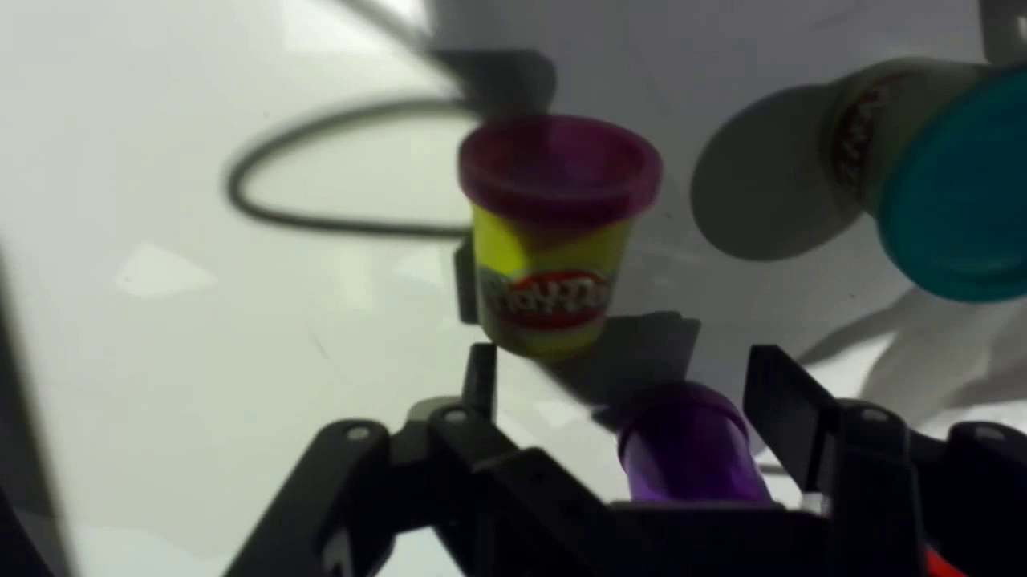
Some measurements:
Input: Along whichever side is longest, how long is the printed label located at [558, 299]?
Output: 3.2 cm.
Input: What's the distance from my viewpoint to the printed label located at [558, 299]?
Output: 14.4 cm.
